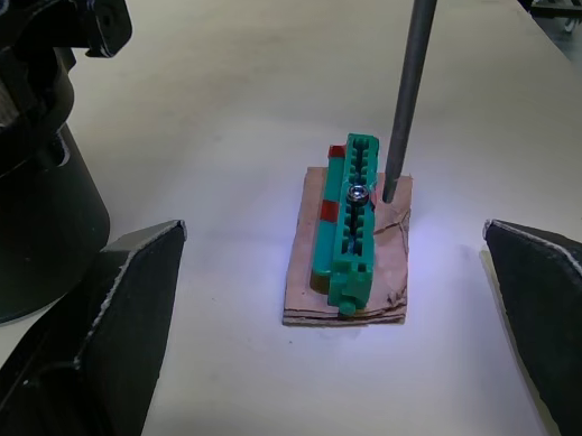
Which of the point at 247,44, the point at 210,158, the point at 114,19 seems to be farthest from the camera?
the point at 247,44

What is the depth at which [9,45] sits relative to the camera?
0.206 feet

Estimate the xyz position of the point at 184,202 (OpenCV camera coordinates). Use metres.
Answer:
(-0.028, -0.004, 0.119)

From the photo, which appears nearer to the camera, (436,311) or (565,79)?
(436,311)

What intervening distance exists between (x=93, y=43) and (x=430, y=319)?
0.08 metres

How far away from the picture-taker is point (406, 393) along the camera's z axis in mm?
84

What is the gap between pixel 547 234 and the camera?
84 millimetres

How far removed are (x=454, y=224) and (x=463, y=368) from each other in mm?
38

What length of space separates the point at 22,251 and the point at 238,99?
3.45 inches

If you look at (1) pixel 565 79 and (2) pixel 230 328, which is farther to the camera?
(1) pixel 565 79

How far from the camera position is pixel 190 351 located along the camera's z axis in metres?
0.09

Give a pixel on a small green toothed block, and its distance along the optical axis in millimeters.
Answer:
(351, 220), 101 millimeters

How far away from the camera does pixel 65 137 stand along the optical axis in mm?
90

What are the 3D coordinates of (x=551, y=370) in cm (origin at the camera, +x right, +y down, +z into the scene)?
(4.4, 2.6, 7.4)

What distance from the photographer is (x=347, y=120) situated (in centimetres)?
14.3

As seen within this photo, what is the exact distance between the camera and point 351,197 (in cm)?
9.9

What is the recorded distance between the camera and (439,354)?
90 mm
